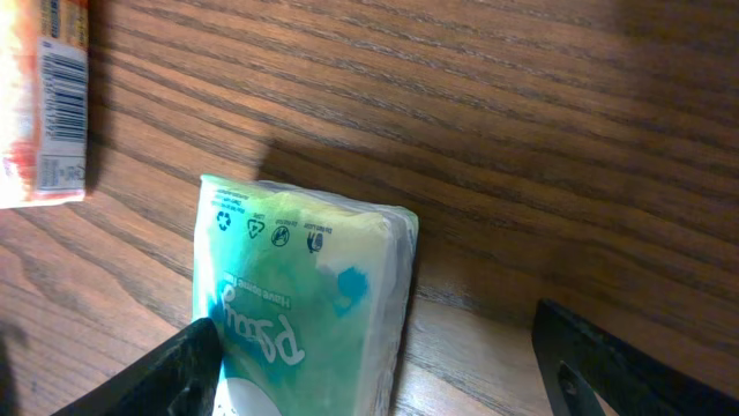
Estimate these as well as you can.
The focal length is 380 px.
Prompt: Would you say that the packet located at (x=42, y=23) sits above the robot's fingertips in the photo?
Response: yes

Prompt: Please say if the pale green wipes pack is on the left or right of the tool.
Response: left

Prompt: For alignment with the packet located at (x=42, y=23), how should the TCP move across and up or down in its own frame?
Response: left by 91 mm, up by 74 mm

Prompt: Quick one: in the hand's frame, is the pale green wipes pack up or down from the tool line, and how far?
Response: up by 22 mm

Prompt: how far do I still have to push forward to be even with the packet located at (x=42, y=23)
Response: 44 mm

